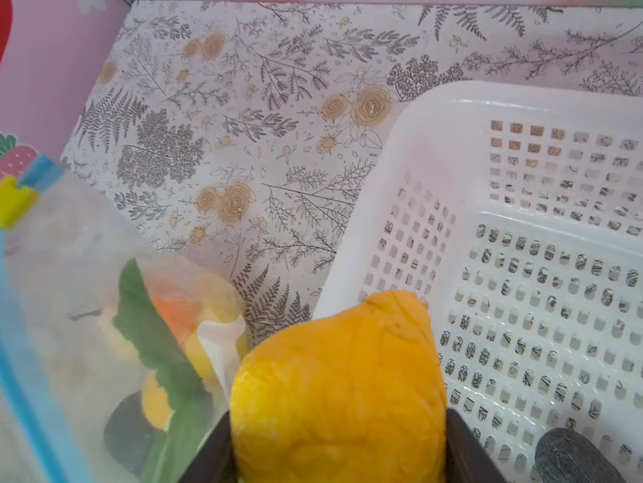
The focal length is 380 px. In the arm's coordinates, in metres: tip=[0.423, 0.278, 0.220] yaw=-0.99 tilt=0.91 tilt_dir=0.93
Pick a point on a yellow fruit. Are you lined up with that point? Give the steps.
Yellow fruit: pixel (339, 426)
Going straight down, the gripper lands at: (339, 433)
Offset right in the picture ≈ 0.009 m
Offset up in the picture ≈ 0.004 m
Picture right, in the arm's axes = (cos(yaw), sin(yaw)) = (cos(-0.99), sin(-0.99)) = (0.549, -0.836)
Picture up, in the arm's axes = (-sin(yaw), cos(yaw)) = (0.836, 0.549)
Move = offset right · picture right + offset up · picture up = 0.009 · (0.549, -0.836) + 0.004 · (0.836, 0.549) = (0.008, -0.005) m
Target = tip + move = (0.423, 0.278) + (0.008, -0.005) = (0.431, 0.273) m
Distance to move = √(0.008² + (-0.005)²) = 0.009 m
Lined up (within 0.02 m)? 0.009 < 0.02, so yes
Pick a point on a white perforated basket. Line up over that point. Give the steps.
White perforated basket: pixel (567, 101)
Going straight down, the gripper lands at: (339, 433)
Offset right in the picture ≈ 0.085 m
Offset up in the picture ≈ 0.133 m
Picture right, in the arm's axes = (cos(yaw), sin(yaw)) = (cos(-0.99), sin(-0.99)) = (0.549, -0.836)
Picture up, in the arm's axes = (-sin(yaw), cos(yaw)) = (0.836, 0.549)
Move = offset right · picture right + offset up · picture up = 0.085 · (0.549, -0.836) + 0.133 · (0.836, 0.549) = (0.158, 0.002) m
Target = tip + move = (0.423, 0.278) + (0.158, 0.002) = (0.581, 0.280) m
Distance to move = √(0.158² + 0.002²) = 0.158 m
Already lined up (within 0.02 m)? 0.158 ≥ 0.02, so no
